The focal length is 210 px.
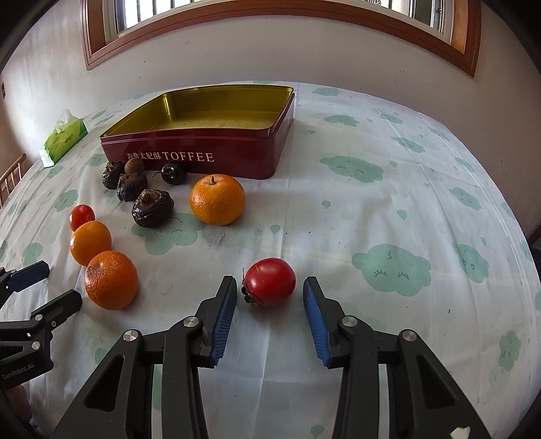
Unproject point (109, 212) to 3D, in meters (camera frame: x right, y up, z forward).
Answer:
(-0.166, 0.017, 0.169)

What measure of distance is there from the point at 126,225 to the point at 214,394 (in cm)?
15.7

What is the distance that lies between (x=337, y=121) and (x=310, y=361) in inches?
12.90

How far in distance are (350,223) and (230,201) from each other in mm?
96

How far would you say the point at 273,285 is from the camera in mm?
106

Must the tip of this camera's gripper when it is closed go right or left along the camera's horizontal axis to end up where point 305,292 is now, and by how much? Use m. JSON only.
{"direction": "right", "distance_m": 0.020}

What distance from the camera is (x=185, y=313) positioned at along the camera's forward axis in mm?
116

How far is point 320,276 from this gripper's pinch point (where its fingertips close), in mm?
33

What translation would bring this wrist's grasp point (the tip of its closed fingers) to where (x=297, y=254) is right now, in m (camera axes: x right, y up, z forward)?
(0.018, 0.019, 0.015)

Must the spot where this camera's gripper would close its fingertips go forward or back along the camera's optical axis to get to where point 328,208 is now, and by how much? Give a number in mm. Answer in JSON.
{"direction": "forward", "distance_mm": 41}

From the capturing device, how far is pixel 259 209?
17.0cm

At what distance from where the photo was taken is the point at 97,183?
0.202 m

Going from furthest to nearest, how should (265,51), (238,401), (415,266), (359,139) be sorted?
(265,51) > (359,139) > (415,266) > (238,401)

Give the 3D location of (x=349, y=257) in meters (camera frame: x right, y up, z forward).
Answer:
(0.058, -0.020, 0.142)

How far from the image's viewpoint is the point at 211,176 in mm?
148

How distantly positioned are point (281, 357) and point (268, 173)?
0.504 feet

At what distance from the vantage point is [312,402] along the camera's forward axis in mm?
84

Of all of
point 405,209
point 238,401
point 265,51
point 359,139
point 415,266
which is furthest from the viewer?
point 265,51

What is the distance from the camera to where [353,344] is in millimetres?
62

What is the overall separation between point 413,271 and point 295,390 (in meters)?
0.122

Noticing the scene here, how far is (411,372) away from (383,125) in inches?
15.26

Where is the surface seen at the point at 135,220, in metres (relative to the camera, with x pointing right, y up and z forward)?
(-0.112, 0.008, 0.148)

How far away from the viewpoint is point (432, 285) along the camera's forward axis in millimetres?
124

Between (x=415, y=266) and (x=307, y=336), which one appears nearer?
(x=307, y=336)

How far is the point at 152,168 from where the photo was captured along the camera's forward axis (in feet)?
0.663

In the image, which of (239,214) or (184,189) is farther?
(184,189)

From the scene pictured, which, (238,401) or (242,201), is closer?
(238,401)
